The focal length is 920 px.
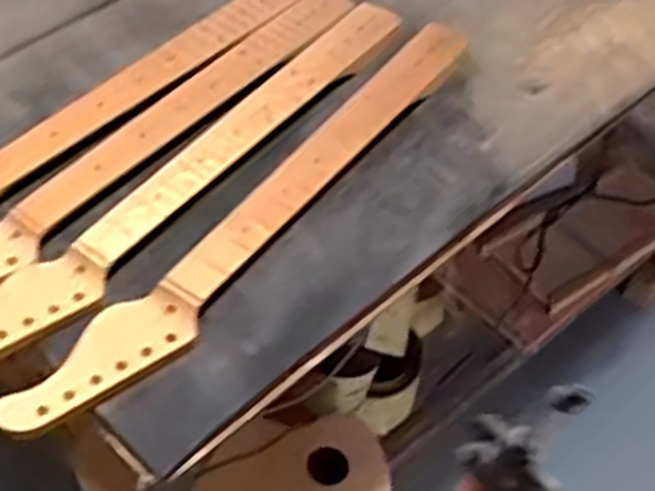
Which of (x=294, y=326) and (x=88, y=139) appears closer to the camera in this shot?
(x=294, y=326)

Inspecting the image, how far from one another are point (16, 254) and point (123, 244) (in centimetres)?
10.0

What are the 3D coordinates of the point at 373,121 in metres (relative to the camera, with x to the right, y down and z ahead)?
(0.047, -0.129, 0.958)

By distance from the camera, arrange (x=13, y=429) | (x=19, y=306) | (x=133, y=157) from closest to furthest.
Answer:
(x=13, y=429) < (x=19, y=306) < (x=133, y=157)

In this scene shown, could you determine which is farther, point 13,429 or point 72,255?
point 72,255

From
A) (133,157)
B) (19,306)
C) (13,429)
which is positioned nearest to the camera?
(13,429)

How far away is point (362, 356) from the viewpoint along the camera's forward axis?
4.884 ft

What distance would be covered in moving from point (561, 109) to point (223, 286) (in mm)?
436

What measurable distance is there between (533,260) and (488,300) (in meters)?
0.227

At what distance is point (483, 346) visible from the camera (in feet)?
5.308

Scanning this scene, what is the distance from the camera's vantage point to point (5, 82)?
99.9 cm

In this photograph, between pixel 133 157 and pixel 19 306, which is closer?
pixel 19 306

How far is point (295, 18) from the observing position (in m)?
1.044

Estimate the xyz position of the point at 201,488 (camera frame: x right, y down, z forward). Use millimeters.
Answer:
(-171, 327, 1243)

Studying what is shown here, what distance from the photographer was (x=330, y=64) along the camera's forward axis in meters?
1.001

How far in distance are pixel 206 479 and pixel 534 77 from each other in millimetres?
667

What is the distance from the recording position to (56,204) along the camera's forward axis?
0.863 meters

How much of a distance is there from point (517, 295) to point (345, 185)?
0.738 m

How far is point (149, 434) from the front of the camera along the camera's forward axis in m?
0.750

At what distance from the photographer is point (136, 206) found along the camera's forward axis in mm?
850

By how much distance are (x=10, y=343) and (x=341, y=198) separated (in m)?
0.351

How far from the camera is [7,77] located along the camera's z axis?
1.004 m

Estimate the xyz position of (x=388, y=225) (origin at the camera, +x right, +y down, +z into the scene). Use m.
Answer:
(0.058, -0.020, 0.903)
